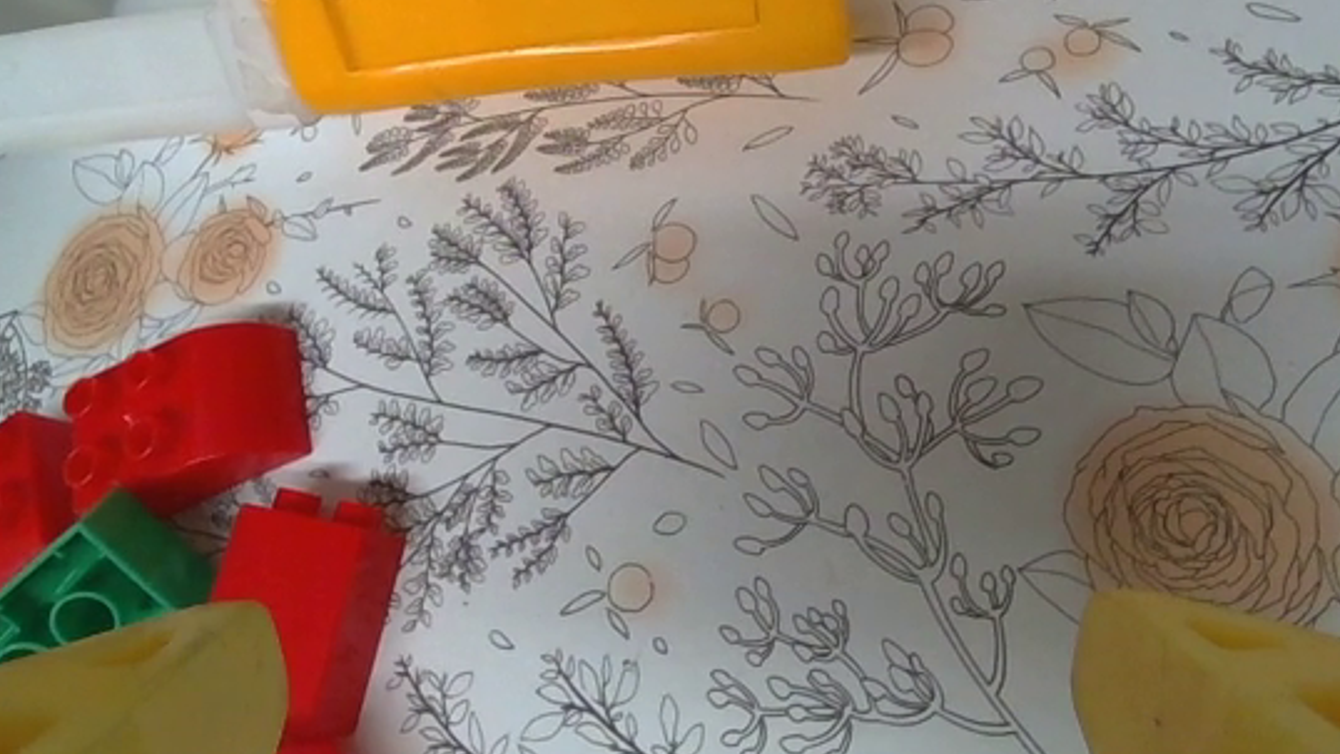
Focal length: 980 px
* **width of the red lego at pixel 198,416 in scene:** 1.3 inches.
* **the red lego at pixel 198,416 depth value:** 8.1 inches.
